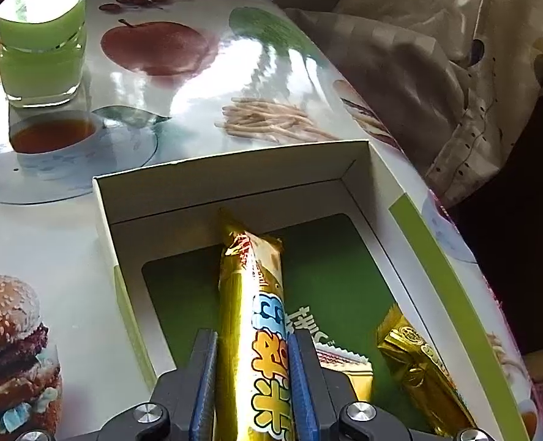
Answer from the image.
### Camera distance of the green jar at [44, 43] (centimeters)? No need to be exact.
15 centimeters

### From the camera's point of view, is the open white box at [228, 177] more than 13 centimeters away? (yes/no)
yes

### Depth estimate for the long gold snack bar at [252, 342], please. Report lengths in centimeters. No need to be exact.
12 centimeters

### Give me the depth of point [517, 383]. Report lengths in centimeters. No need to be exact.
20 centimeters

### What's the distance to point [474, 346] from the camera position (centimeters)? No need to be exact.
17 centimeters

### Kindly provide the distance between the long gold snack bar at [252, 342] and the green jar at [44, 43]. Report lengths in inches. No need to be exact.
7 inches

